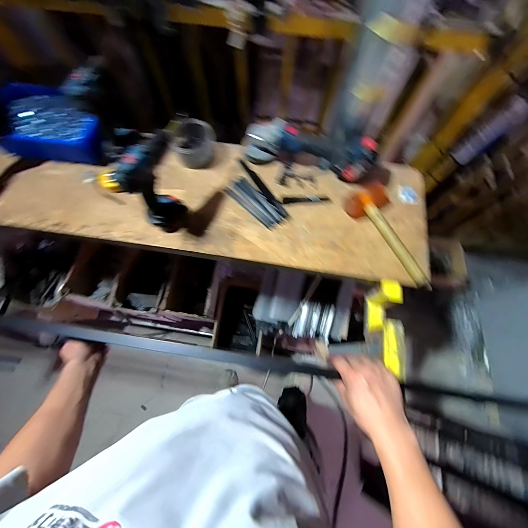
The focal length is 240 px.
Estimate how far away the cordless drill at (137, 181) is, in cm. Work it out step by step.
Edges: (100, 173), (178, 229)
Actual span across the view ≈ 22.7 cm
Span in the image = sqrt((178 - 100)^2 + (229 - 173)^2) = 96 px
Distance from the camera = focal length * actual span / span in the image = 240 * 22.7 / 96 = 56.8 cm
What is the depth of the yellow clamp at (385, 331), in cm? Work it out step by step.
Edges: (394, 281), (399, 381)
Actual span across the view ≈ 26.7 cm
Span in the image = sqrt((399 - 394)^2 + (381 - 281)^2) = 100 px
Distance from the camera = focal length * actual span / span in the image = 240 * 26.7 / 100 = 64.1 cm
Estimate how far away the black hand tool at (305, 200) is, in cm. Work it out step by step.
Edges: (281, 201), (329, 198)
Actual span across the view ≈ 13.9 cm
Span in the image = sqrt((329 - 281)^2 + (201 - 198)^2) = 48 px
Distance from the camera = focal length * actual span / span in the image = 240 * 13.9 / 48 = 69.5 cm
